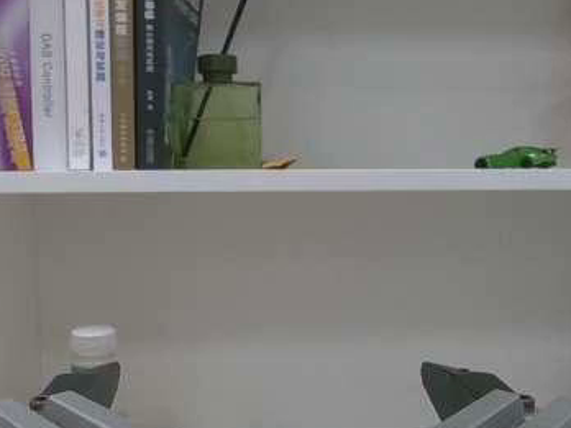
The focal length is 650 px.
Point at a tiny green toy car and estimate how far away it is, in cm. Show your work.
Position in the image: (519, 156)
Edges: (481, 157), (557, 157)
Size in the image = 557 - 481 = 76 px
Real size ~ 7.5 cm
Depth = focal length * real size / size in the image = 650 * 7.5 / 76 = 64.1 cm
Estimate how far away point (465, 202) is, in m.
0.784
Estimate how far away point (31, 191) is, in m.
0.548
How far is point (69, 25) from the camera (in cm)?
57.5
